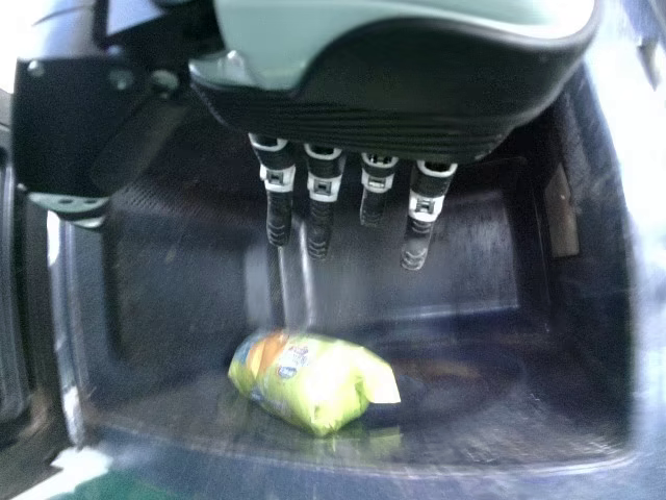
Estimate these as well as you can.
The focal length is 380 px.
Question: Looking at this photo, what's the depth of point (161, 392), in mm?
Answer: 256 mm.

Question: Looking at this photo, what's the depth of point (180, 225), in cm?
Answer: 33.8 cm.

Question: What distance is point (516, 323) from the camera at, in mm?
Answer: 377 mm.

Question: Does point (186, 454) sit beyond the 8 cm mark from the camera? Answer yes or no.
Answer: Yes.

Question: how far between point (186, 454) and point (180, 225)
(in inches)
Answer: 8.8 in.

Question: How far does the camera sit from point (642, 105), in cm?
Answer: 10.4 cm.

